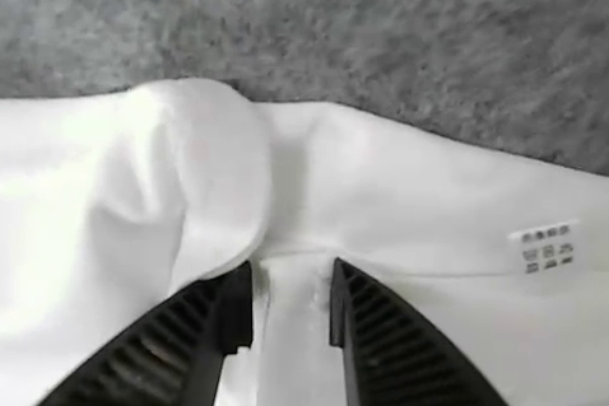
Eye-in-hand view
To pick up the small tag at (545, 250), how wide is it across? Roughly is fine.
0.01 meters

